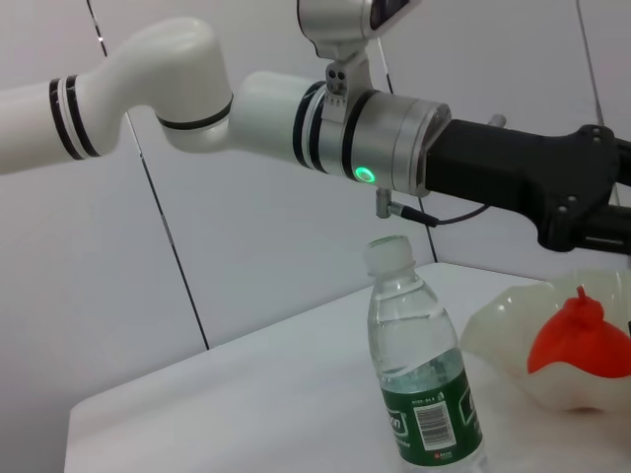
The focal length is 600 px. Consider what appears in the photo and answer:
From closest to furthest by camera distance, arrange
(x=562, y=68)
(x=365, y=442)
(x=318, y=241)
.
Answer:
(x=365, y=442) → (x=562, y=68) → (x=318, y=241)

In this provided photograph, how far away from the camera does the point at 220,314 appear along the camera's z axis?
2.961 feet

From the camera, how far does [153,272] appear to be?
0.864 meters

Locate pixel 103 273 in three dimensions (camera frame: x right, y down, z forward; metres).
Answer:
(-0.307, 0.050, 0.841)

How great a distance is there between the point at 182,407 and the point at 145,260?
24.8cm

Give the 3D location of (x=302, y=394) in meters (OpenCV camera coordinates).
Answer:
(-0.021, 0.168, 0.642)

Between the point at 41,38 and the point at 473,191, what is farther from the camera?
the point at 41,38

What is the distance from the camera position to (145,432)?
0.662m

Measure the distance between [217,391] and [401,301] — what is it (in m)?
0.396

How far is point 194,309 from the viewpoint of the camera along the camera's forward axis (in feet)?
2.915

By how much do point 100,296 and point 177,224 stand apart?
0.146 metres

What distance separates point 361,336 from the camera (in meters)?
0.765

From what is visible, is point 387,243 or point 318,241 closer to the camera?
point 387,243

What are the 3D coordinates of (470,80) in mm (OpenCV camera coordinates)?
(192, -204, 777)

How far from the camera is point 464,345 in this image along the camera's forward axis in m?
0.512

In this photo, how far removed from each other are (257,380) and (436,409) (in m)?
0.363

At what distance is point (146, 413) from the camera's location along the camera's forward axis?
28.08 inches

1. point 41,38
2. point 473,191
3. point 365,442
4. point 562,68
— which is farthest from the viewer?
point 41,38

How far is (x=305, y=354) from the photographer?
75.6 centimetres

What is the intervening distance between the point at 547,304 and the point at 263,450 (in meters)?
0.303

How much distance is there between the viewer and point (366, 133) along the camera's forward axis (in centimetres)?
38.5

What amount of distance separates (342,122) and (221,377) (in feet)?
1.544
